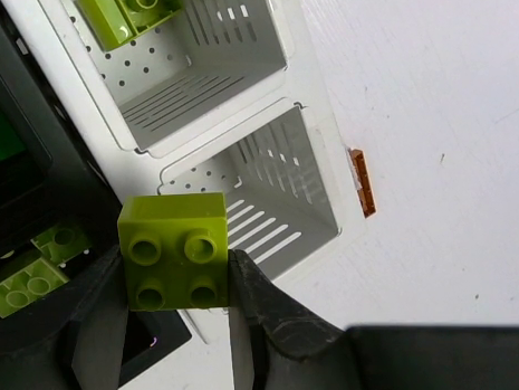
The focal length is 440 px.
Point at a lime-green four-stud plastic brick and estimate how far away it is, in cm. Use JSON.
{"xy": [172, 248], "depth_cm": 13.5}
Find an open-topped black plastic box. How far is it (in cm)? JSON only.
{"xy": [69, 167], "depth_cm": 16.5}
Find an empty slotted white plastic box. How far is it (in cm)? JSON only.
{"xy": [294, 159], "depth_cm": 22.9}
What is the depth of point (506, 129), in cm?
45.2
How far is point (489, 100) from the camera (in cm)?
43.0
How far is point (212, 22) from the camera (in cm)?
22.6
